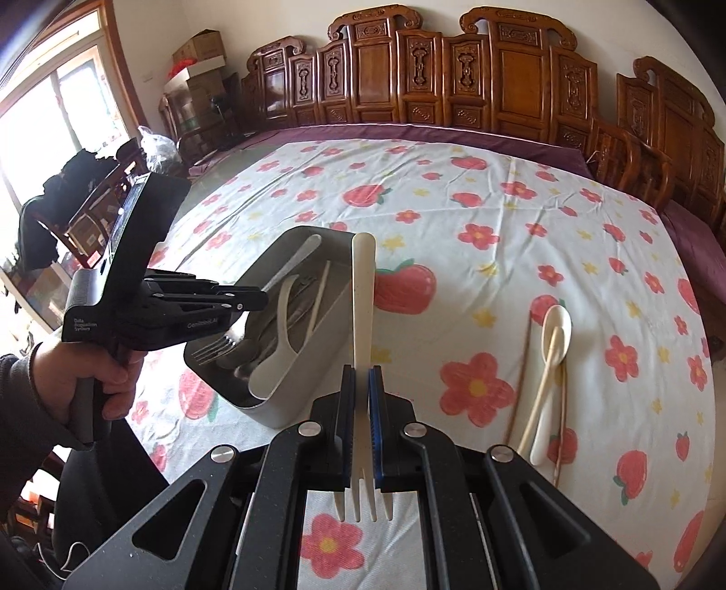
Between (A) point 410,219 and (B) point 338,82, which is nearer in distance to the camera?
(A) point 410,219

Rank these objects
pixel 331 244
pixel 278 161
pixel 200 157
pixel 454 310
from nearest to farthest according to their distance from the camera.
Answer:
pixel 454 310, pixel 331 244, pixel 278 161, pixel 200 157

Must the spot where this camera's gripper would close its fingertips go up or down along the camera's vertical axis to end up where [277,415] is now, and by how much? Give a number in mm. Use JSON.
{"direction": "down", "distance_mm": 51}

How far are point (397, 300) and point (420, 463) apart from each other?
234mm

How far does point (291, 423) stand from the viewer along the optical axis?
0.744 feet

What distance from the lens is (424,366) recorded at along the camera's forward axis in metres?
0.243

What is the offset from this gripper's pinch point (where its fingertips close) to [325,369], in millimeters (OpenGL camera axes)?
(-34, -21, -124)

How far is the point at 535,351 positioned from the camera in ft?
0.752

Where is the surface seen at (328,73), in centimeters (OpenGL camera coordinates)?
(-17.7, 125.9, -111.6)

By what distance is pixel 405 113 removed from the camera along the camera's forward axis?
1.093 meters

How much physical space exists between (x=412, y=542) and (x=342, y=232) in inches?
12.01

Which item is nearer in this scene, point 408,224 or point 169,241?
point 408,224

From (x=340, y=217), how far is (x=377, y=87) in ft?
3.747

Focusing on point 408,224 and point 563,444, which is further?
point 408,224

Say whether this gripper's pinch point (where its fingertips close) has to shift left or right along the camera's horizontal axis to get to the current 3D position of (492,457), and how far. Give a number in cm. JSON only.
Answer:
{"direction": "right", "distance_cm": 3.5}

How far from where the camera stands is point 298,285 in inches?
13.11

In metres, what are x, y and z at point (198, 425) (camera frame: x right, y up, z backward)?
(-0.167, -0.122, -0.234)

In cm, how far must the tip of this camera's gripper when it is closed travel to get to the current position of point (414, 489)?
6.6

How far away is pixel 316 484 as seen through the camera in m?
0.066

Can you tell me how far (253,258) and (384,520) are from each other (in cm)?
37.0

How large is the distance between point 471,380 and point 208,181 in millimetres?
895

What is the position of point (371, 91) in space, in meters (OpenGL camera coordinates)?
(0.049, 1.072, -1.092)

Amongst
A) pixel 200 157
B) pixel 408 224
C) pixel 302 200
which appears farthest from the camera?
pixel 200 157

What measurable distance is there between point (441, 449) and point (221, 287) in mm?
218

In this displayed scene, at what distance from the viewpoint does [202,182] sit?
0.736 m

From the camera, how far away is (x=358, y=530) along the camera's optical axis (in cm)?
16.2

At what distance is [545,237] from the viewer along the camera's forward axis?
0.326 meters
